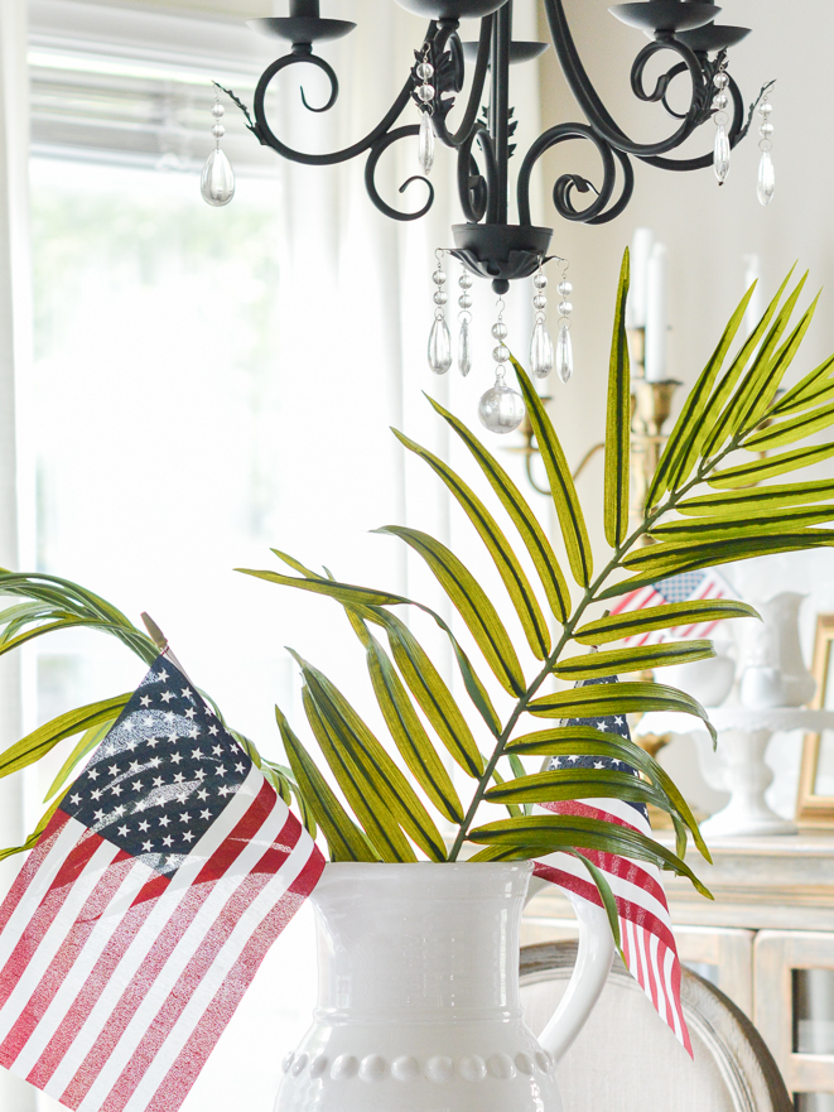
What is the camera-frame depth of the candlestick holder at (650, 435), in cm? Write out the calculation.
Edges: (636, 329), (637, 519)
Physical span across the line of sight ≈ 29.5 cm
Span in the image = √((637 - 636)² + (519 - 329)²) = 190 px
Focal length ≈ 4160 px
Depth = focal length · physical span / span in the image = 4160 · 29.5 / 190 = 645.9 cm
